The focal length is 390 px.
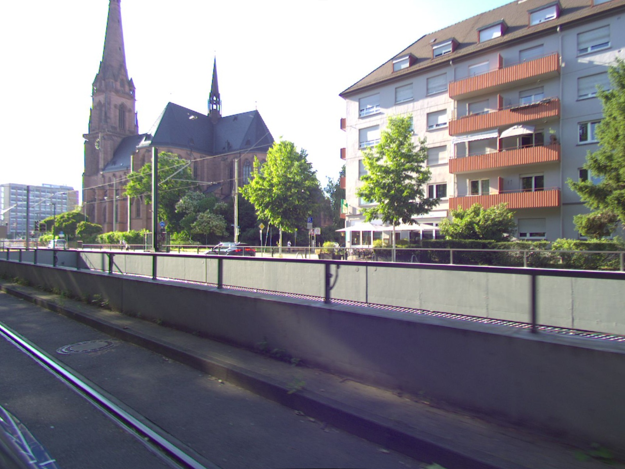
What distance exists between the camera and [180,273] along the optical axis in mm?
21841

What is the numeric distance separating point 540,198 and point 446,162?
25.5ft

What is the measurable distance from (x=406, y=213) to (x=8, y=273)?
19533 mm

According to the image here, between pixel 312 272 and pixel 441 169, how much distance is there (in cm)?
2019

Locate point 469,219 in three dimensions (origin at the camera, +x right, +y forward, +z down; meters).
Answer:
(9.91, 24.19, -0.92)

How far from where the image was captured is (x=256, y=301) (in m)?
17.1

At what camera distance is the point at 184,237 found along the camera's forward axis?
6590 centimetres

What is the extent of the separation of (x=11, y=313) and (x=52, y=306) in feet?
2.62

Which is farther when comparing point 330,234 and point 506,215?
point 330,234

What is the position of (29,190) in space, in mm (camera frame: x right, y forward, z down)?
(-32382, 45767, -4846)

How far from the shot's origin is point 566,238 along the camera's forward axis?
2041 cm

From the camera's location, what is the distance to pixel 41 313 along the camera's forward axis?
8.31m

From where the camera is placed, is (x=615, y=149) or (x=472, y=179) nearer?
(x=615, y=149)

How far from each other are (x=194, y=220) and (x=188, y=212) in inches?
67.9

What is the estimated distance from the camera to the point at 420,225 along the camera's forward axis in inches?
1105

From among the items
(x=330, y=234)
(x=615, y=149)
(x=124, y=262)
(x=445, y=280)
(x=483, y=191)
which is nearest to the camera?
(x=445, y=280)

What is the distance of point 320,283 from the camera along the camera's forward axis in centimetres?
1456

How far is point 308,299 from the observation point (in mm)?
14999

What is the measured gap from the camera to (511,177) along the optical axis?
89.8 feet

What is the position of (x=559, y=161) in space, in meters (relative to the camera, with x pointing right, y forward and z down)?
(16.42, 25.34, -4.73)

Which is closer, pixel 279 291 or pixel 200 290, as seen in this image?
pixel 279 291

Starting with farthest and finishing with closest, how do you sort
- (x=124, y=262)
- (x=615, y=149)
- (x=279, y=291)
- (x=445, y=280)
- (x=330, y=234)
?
(x=330, y=234), (x=124, y=262), (x=615, y=149), (x=279, y=291), (x=445, y=280)

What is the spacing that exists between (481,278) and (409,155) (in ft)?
44.7
